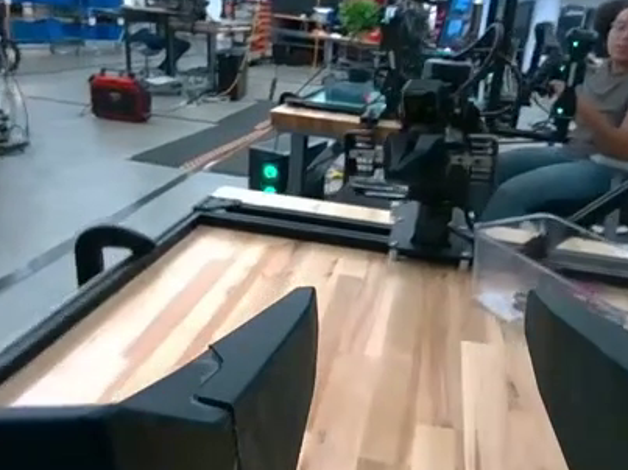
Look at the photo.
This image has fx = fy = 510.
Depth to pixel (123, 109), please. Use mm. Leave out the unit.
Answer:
4940
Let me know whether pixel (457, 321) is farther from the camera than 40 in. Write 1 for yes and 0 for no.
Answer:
0
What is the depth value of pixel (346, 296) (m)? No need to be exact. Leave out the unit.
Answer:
0.66
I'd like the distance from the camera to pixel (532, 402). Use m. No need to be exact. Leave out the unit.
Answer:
0.48
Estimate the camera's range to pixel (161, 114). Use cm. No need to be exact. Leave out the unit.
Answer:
533
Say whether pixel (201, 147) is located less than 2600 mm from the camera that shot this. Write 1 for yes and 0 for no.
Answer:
0
